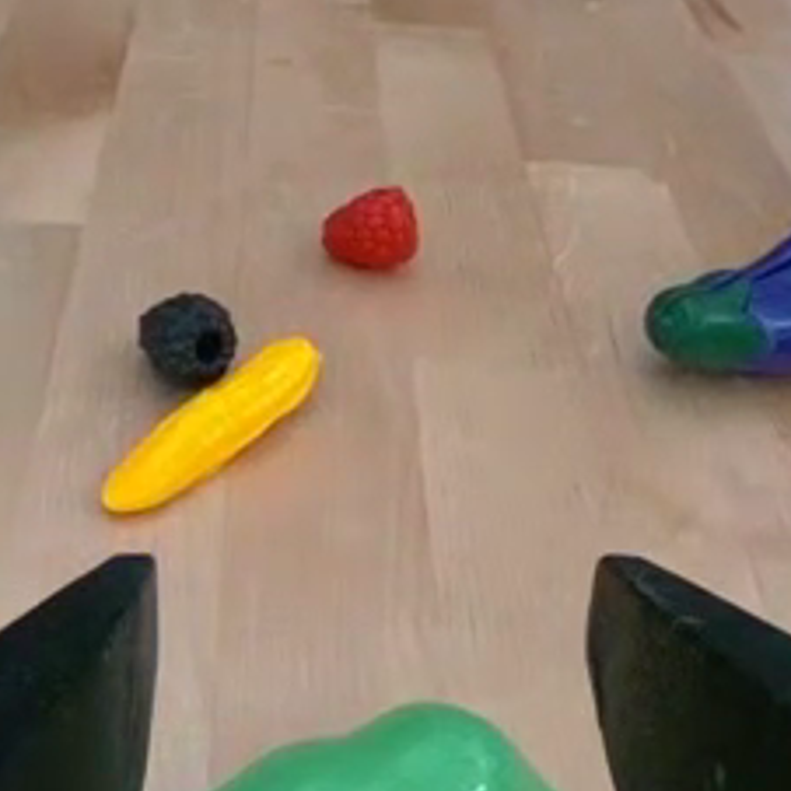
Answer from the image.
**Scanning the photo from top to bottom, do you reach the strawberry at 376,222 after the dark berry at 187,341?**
No

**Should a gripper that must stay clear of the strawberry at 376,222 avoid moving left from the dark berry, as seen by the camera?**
No

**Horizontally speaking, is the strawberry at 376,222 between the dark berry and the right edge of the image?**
Yes

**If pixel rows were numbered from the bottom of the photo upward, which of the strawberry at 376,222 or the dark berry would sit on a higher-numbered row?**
The strawberry

